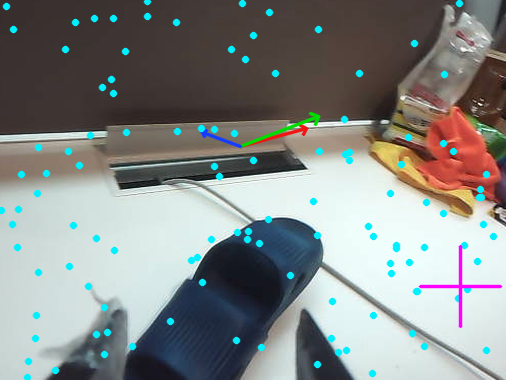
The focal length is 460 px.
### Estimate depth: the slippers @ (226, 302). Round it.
49 centimeters from the camera.

